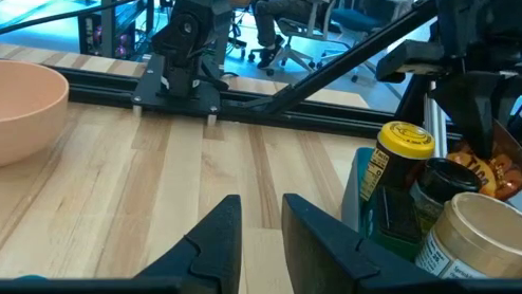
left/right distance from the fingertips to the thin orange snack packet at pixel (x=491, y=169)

21.9 cm to the right.

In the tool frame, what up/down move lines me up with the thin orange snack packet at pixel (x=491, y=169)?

6.4 cm down.

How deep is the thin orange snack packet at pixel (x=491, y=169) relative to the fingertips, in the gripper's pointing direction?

18.3 cm.

